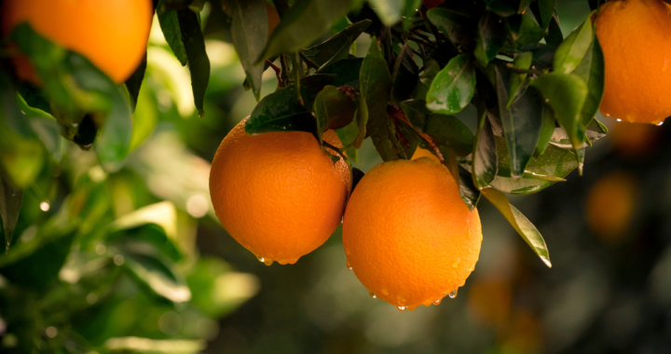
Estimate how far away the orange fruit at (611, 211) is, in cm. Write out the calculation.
Edges: (611, 173), (611, 242)
Actual size ~ 9.4 cm
Apparent size = 242 - 173 = 69 px
Focal length ~ 2030 px
Distance from the camera = focal length * actual size / apparent size = 2030 * 9.4 / 69 = 276.6 cm
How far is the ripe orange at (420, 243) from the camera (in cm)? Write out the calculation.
Edges: (412, 160), (412, 310)
Actual size ~ 7.7 cm
Apparent size = 310 - 160 = 150 px
Distance from the camera = focal length * actual size / apparent size = 2030 * 7.7 / 150 = 104.2 cm
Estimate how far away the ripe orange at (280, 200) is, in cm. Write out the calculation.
Edges: (281, 132), (281, 264)
Actual size ~ 6.9 cm
Apparent size = 264 - 132 = 132 px
Distance from the camera = focal length * actual size / apparent size = 2030 * 6.9 / 132 = 106.1 cm
